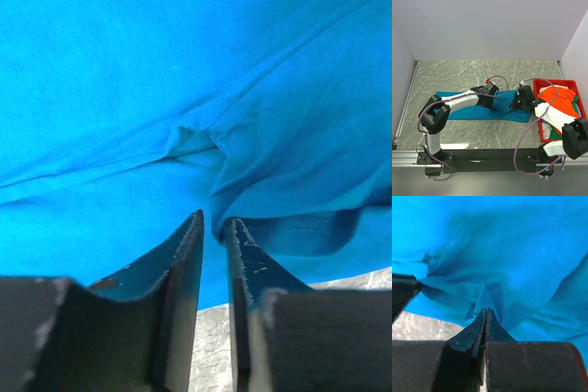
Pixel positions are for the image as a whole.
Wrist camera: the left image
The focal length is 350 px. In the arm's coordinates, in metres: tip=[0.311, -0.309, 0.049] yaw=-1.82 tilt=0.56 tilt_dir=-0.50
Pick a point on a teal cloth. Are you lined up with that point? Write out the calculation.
Teal cloth: pixel (124, 71)
Going straight down, the gripper lands at: (210, 202)
Error right in the image ≈ -0.036 m
Error up in the image ≈ 0.060 m
Image right, in the arm's axes = (cos(yaw), sin(yaw)) = (cos(-1.82), sin(-1.82)) = (-0.247, -0.969)
Image up, in the arm's axes = (-sin(yaw), cos(yaw)) = (0.969, -0.247)
Move = error right * image right + error up * image up = -0.036 * (-0.247, -0.969) + 0.060 * (0.969, -0.247) = (0.067, 0.020) m
New position = tip + move = (0.311, -0.309) + (0.067, 0.020) = (0.378, -0.289) m
Length of the move = sqrt(0.067^2 + 0.020^2) = 0.070 m
Lined up (within 0.02 m)? 0.070 >= 0.02, so no
